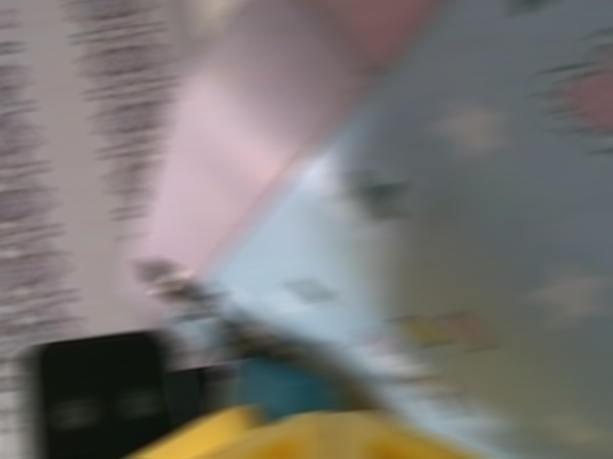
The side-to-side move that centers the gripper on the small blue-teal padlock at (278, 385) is 1.0 cm to the left.
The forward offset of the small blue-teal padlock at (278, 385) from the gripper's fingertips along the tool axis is 2.7 cm.
